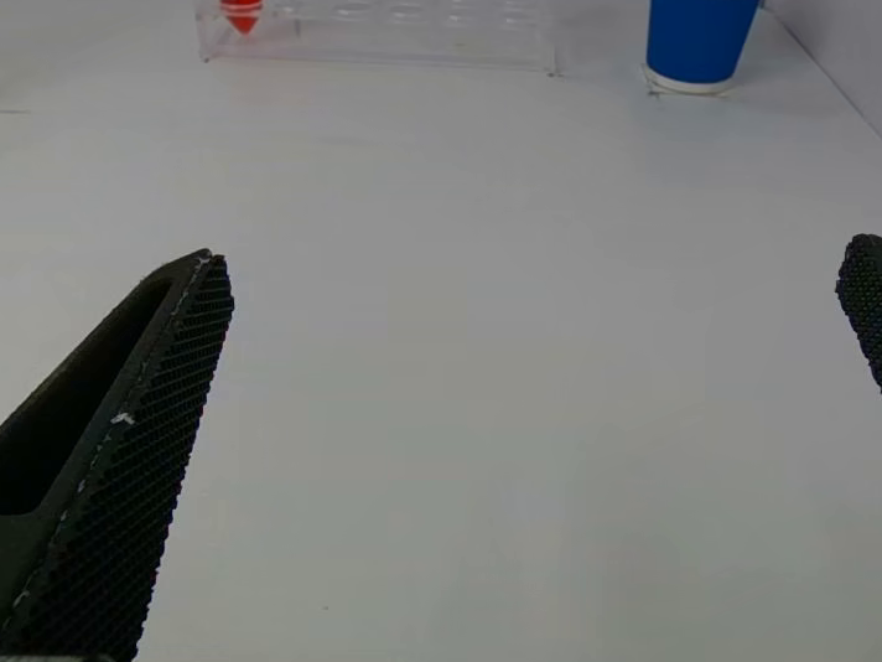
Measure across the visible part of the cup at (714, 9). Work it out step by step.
Actual span: about 6.3 cm
Edges: (650, 4), (755, 13)
Span in the image = sqrt((755 - 650)^2 + (13 - 4)^2) = 105 px
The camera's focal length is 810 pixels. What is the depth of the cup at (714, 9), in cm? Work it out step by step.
Depth = focal length * actual span / span in the image = 810 * 6.3 / 105 = 48.6 cm
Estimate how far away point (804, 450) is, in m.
0.285
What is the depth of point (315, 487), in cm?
26.2
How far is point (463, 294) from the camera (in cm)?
34.5
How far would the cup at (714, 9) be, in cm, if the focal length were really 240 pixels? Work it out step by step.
Depth = focal length * actual span / span in the image = 240 * 6.3 / 105 = 14.4 cm
